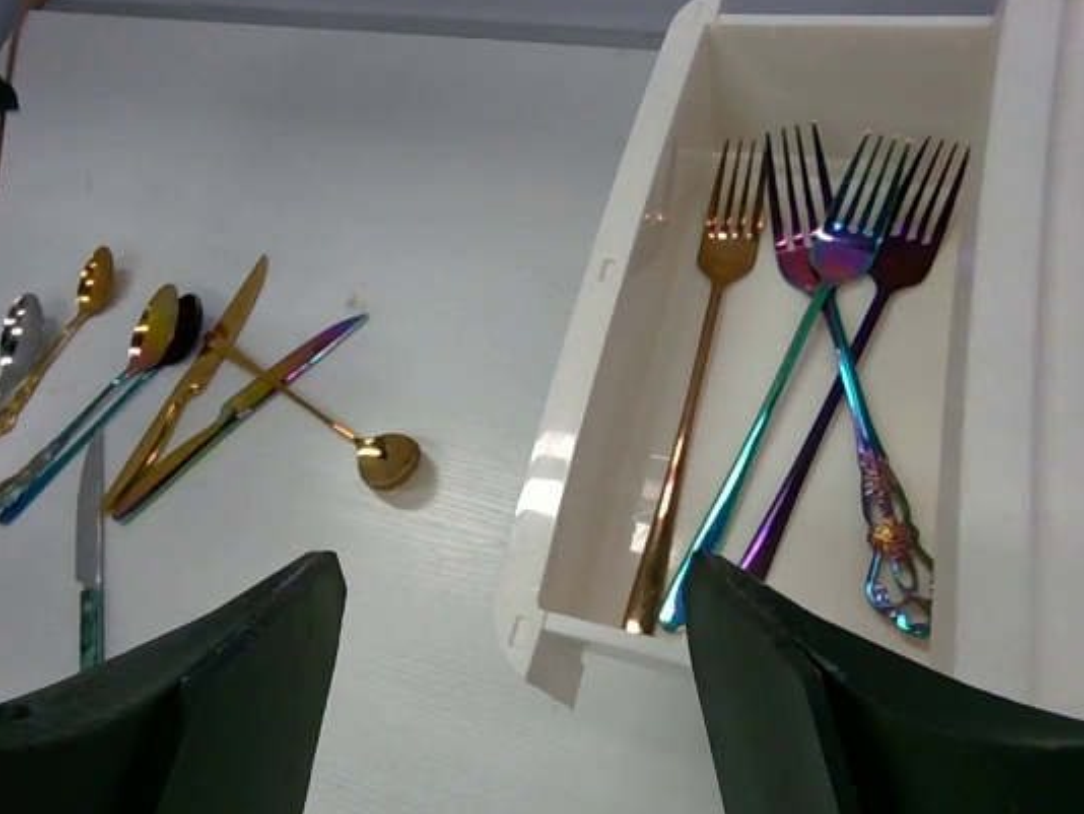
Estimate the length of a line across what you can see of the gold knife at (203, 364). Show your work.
Actual size: about 20.7 cm
Endpoints: (110, 512), (267, 265)
Apparent size = sqrt((267 - 110)^2 + (512 - 265)^2) = 293 px
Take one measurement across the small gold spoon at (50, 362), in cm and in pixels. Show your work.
Actual size: about 15.0 cm
Endpoints: (9, 432), (113, 258)
Apparent size = sqrt((113 - 9)^2 + (432 - 258)^2) = 203 px
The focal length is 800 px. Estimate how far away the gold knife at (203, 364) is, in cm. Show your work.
Depth = focal length * actual size / apparent size = 800 * 20.7 / 293 = 56.5 cm
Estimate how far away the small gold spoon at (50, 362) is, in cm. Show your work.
Depth = focal length * actual size / apparent size = 800 * 15.0 / 203 = 59.1 cm
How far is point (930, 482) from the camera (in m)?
0.274
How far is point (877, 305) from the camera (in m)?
0.303
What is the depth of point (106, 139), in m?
0.686
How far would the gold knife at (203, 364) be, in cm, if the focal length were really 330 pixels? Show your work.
Depth = focal length * actual size / apparent size = 330 * 20.7 / 293 = 23.3 cm
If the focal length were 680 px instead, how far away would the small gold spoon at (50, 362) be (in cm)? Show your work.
Depth = focal length * actual size / apparent size = 680 * 15.0 / 203 = 50.2 cm
